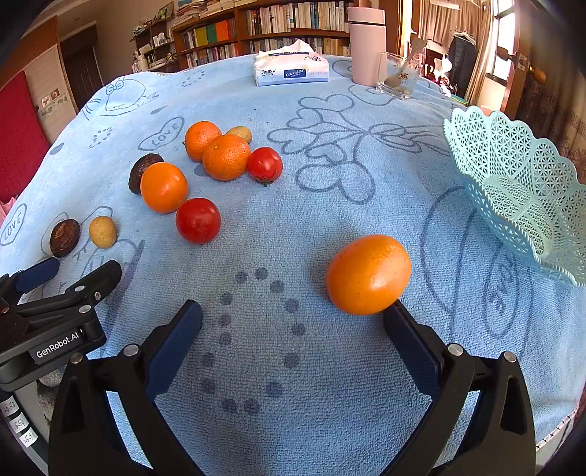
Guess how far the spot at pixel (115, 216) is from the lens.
approximately 15.8cm
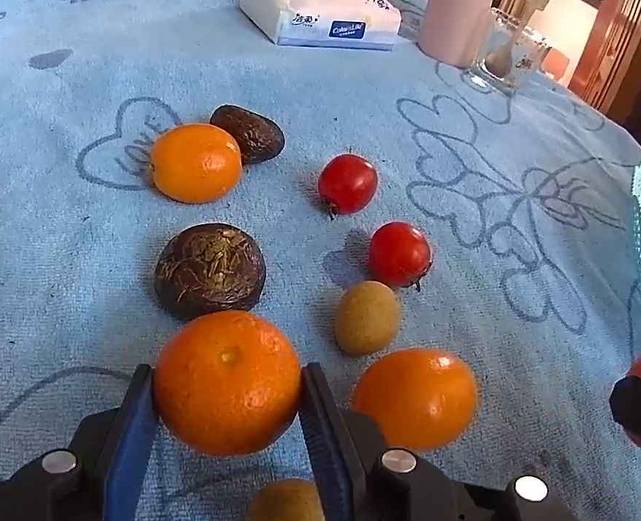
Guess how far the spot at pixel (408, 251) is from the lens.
approximately 18.7cm
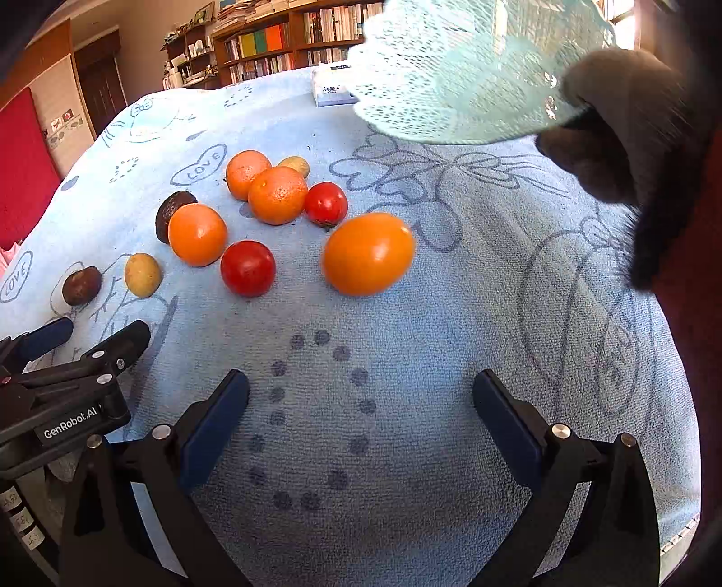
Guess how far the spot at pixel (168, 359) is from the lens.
approximately 11.5cm
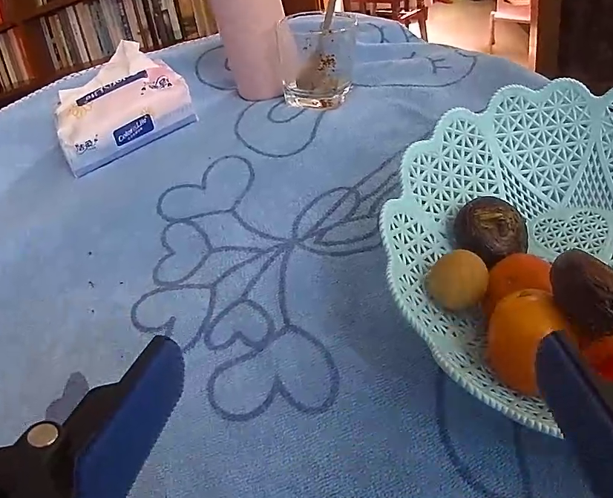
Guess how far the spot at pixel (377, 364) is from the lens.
approximately 20.1cm
